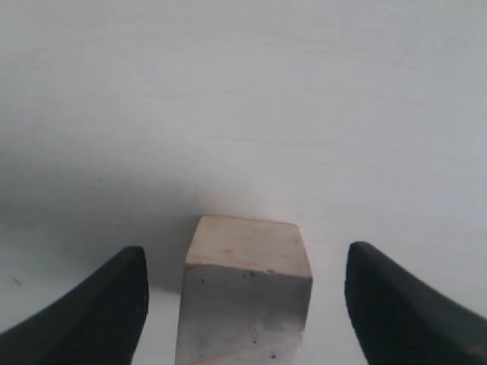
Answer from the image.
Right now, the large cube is 0.7 cm from the gripper tips.
